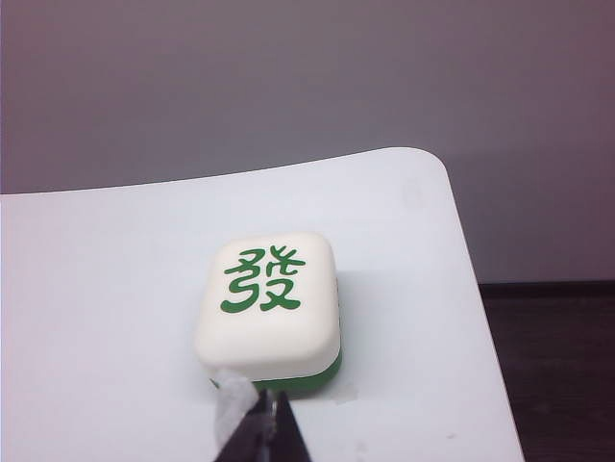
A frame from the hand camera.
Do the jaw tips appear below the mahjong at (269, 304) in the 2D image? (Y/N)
Y.
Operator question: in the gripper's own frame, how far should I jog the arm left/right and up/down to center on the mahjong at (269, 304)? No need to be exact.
It's 0.02 m to the left and 0.09 m down in the gripper's frame.
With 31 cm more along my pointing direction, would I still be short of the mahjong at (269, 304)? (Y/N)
N
